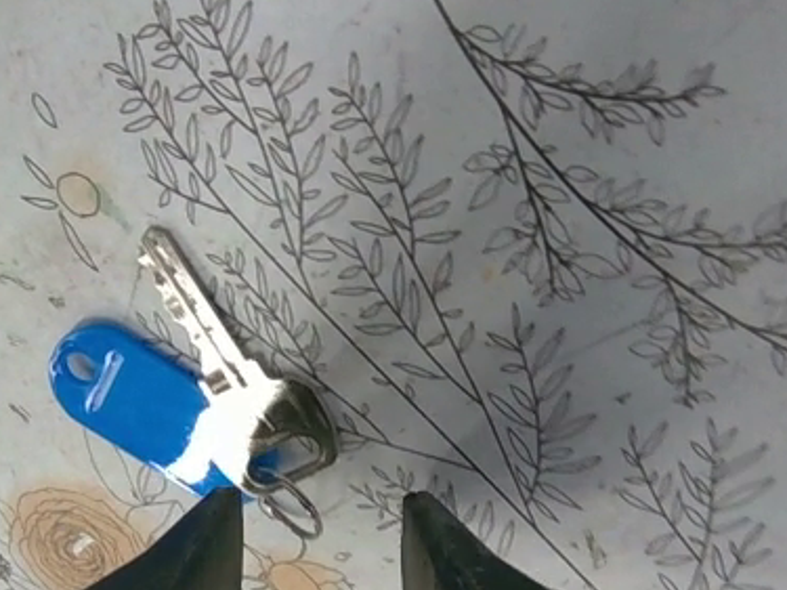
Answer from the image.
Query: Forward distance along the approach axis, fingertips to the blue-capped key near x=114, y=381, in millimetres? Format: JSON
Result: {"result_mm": 23}
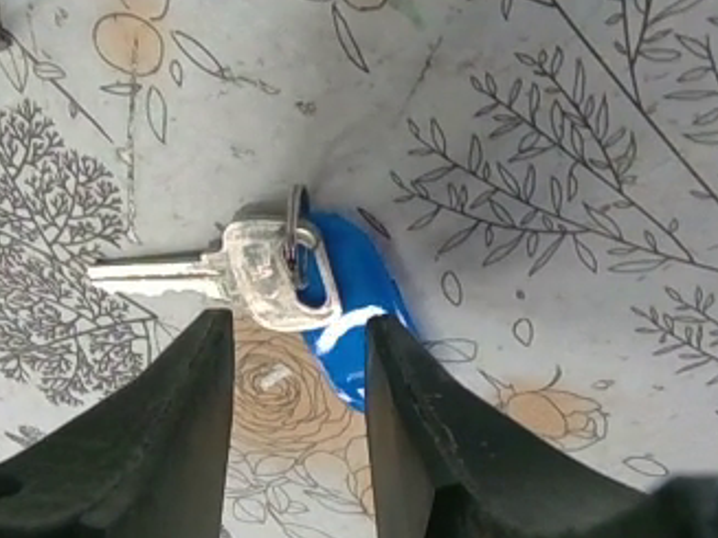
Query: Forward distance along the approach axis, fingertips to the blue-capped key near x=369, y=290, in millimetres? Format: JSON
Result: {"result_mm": 6}
